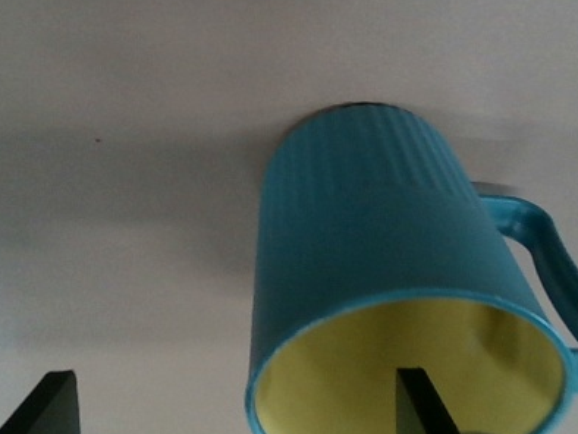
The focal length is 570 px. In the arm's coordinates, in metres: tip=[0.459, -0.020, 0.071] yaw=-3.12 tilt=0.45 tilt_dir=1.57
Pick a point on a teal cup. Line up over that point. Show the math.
Teal cup: pixel (386, 270)
Spot straight below the gripper: (248, 217)
Error right in the image ≈ 0.036 m
Error up in the image ≈ 0.049 m, after correcting for the viewing angle (in raw pixels, the point is below the landing spot)
Image right, in the arm's axes = (cos(yaw), sin(yaw)) = (cos(-3.12), sin(-3.12)) = (-1.000, -0.022)
Image up, in the arm's axes = (-sin(yaw), cos(yaw)) = (0.022, -1.000)
Move = error right × image right + error up × image up = 0.036 × (-1.000, -0.022) + 0.049 × (0.022, -1.000) = (-0.035, -0.050) m
Target = tip + move = (0.459, -0.020) + (-0.035, -0.050) = (0.424, -0.070) m
Length of the move = √((-0.035)² + (-0.050)²) = 0.061 m
Lined up before moving (within 0.02 m)? 0.061 ≥ 0.02, so no
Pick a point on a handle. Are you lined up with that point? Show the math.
Handle: pixel (521, 219)
Spot straight below the gripper: (248, 217)
Error right in the image ≈ 0.104 m
Error up in the image ≈ 0.008 m
Image right, in the arm's axes = (cos(yaw), sin(yaw)) = (cos(-3.12), sin(-3.12)) = (-1.000, -0.022)
Image up, in the arm's axes = (-sin(yaw), cos(yaw)) = (0.022, -1.000)
Move = error right × image right + error up × image up = 0.104 × (-1.000, -0.022) + 0.008 × (0.022, -1.000) = (-0.104, -0.010) m
Target = tip + move = (0.459, -0.020) + (-0.104, -0.010) = (0.355, -0.030) m
Length of the move = √((-0.104)² + (-0.010)²) = 0.104 m
Lined up (within 0.02 m)? 0.104 ≥ 0.02, so no
